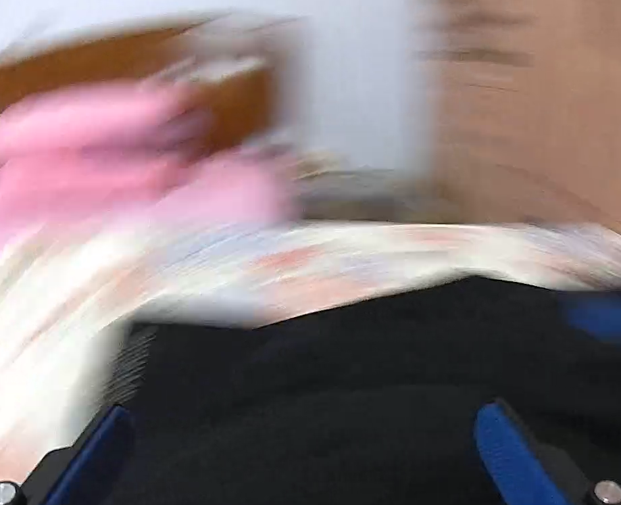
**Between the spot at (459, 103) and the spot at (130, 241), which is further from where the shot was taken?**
spot at (459, 103)

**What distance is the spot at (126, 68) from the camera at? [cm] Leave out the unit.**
146.6

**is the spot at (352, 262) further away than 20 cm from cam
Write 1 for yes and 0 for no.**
1

